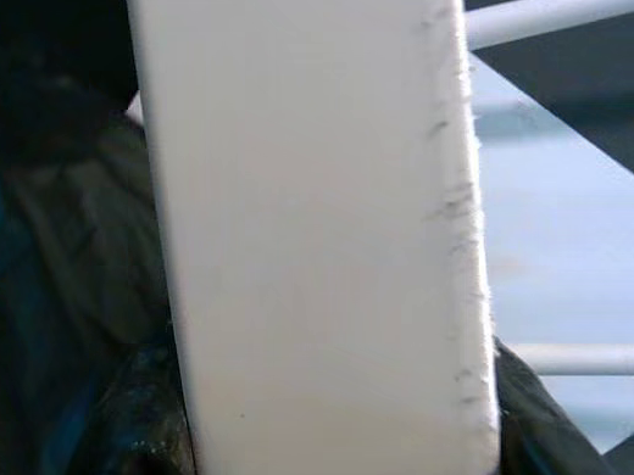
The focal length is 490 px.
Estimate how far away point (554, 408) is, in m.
0.068
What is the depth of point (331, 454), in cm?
6.2
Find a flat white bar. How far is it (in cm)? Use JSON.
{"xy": [318, 260], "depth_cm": 6.1}
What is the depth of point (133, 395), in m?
0.070
